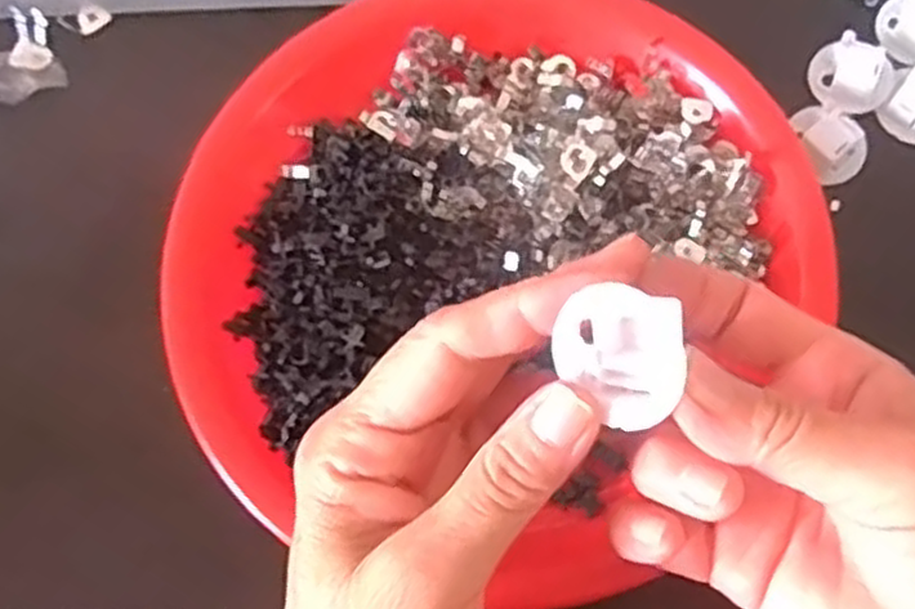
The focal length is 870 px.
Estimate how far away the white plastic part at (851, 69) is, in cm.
34.0
